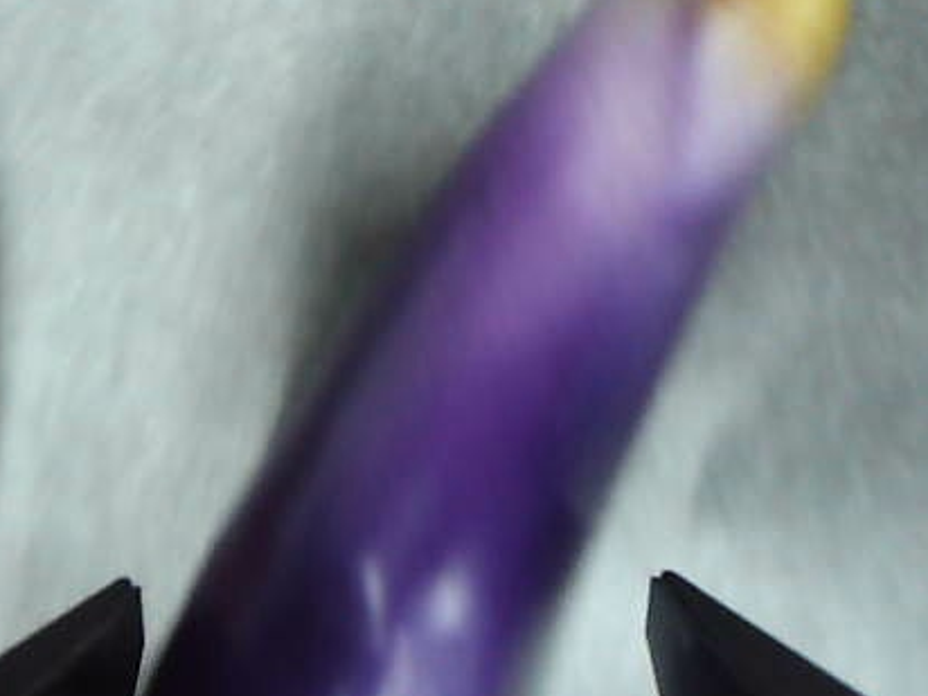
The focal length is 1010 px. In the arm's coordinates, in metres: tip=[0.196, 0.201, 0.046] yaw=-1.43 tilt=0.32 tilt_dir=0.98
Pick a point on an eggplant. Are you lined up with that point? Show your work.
Eggplant: at (338, 679)
Going straight down, the gripper lands at: (402, 610)
Error right in the image ≈ -0.001 m
Error up in the image ≈ 0.002 m
Image right, in the arm's axes = (cos(yaw), sin(yaw)) = (cos(-1.43), sin(-1.43)) = (0.140, -0.990)
Image up, in the arm's axes = (-sin(yaw), cos(yaw)) = (0.990, 0.140)
Move = error right · image right + error up · image up = -0.001 · (0.140, -0.990) + 0.002 · (0.990, 0.140) = (0.002, 0.001) m
Target = tip + move = (0.196, 0.201) + (0.002, 0.001) = (0.198, 0.202) m
Distance to move = √(0.002² + 0.001²) = 0.002 m
Lined up (within 0.02 m)? 0.002 < 0.02, so yes
